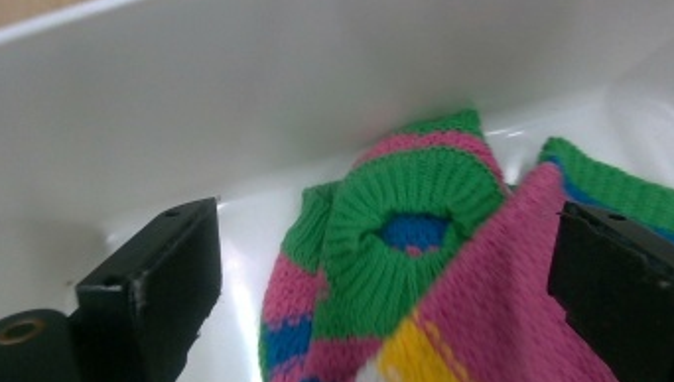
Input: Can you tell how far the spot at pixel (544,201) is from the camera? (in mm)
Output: approximately 123 mm
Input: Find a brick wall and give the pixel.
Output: I don't see a brick wall.
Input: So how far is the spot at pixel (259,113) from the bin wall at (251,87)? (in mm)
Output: approximately 12 mm
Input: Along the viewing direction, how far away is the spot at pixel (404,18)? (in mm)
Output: approximately 116 mm
